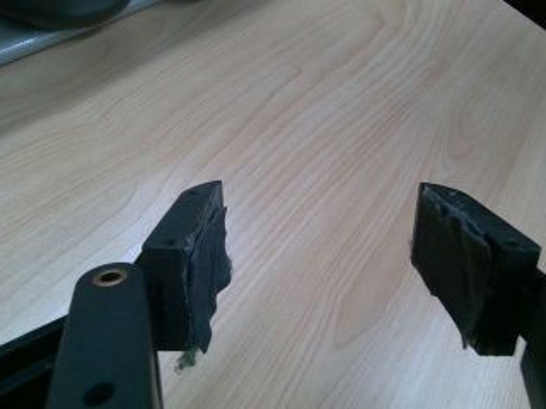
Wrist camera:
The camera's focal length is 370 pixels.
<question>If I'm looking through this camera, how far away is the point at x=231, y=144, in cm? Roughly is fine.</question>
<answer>23</answer>
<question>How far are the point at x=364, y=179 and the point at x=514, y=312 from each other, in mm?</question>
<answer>175</answer>
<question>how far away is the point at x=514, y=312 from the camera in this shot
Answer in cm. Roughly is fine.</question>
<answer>7</answer>
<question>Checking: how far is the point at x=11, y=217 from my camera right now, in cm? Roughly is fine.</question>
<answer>17</answer>
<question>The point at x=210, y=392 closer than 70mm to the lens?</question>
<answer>no</answer>
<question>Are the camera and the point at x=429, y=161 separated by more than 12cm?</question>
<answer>yes</answer>
